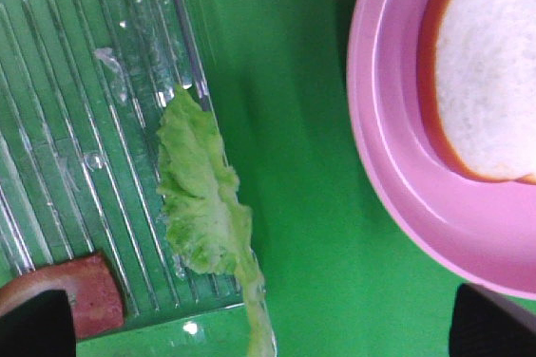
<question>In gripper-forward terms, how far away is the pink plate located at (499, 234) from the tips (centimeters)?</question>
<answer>10.4 centimeters ahead.</answer>
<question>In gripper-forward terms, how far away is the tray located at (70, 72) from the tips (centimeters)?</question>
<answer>12.1 centimeters ahead.</answer>
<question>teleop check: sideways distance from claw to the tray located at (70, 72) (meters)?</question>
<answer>Looks like 0.086 meters to the left.</answer>
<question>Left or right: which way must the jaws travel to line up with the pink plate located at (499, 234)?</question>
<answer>Looks like right.</answer>
